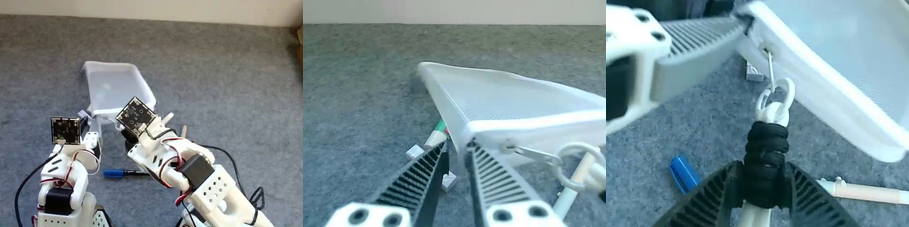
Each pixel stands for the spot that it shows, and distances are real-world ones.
the point at [606, 172] ↔ the point at [826, 196] distance: 8.0 in
distance from camera to the point at [606, 172]: 9.6 in
the point at [892, 203] depth (from camera): 9.6 in
which farther the point at [701, 91] or the point at [754, 210]: The point at [701, 91]
camera depth of the point at [686, 125]: 10.3 in
the point at [760, 157] distance to camera: 4.9 in
the point at [826, 196] camera distance: 4.0 in
